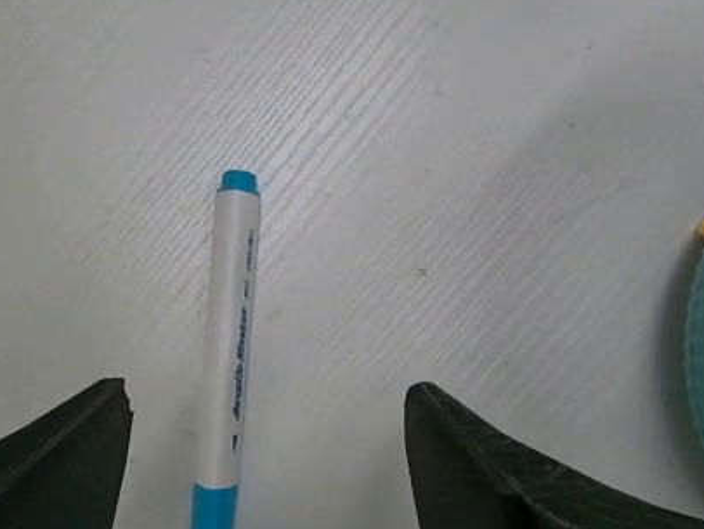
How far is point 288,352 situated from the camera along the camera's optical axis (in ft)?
0.66

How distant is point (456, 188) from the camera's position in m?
0.21

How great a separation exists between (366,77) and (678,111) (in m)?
0.10

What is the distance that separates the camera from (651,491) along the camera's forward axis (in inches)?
8.14

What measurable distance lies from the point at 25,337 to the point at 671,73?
0.21 meters

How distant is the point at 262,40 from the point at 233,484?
0.13 metres

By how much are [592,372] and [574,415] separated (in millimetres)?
14

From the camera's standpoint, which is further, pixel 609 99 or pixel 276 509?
pixel 609 99

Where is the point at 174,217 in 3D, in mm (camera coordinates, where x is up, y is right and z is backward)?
(14, -54, -202)

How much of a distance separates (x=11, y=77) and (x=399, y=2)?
121 millimetres

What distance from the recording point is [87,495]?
113 mm

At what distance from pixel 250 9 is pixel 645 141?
0.416ft

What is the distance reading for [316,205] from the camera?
0.21 meters

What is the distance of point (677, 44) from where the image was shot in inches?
8.72

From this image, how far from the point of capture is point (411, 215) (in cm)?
20.9

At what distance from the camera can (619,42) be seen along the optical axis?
0.722ft

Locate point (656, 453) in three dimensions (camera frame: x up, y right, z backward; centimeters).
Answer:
(-5.7, 9.1, -20.8)

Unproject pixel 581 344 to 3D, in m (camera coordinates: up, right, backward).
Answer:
(-0.024, 0.069, -0.209)

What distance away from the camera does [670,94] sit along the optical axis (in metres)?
0.22

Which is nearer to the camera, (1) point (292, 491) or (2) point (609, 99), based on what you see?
(1) point (292, 491)
